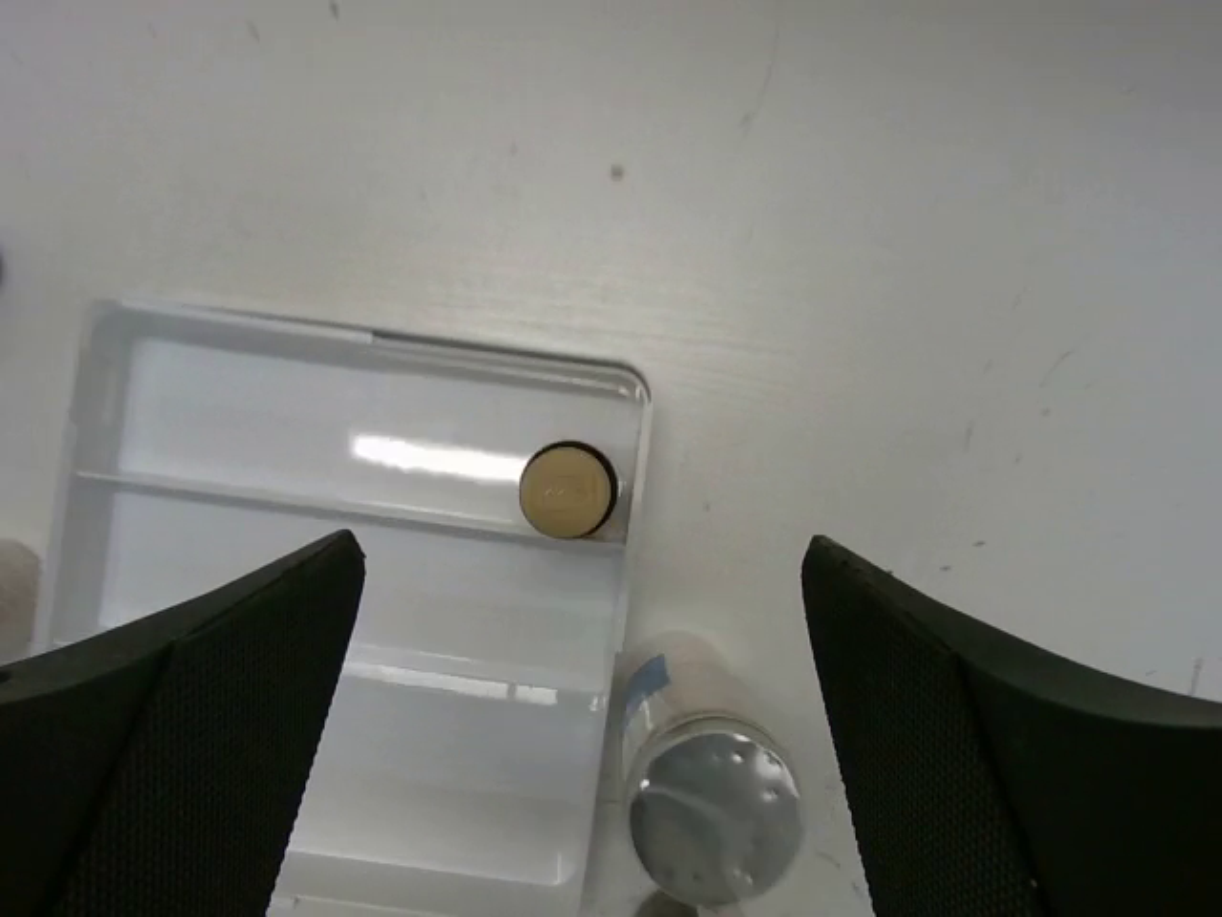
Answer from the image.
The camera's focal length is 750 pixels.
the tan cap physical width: 28 mm
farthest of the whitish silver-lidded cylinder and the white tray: The white tray
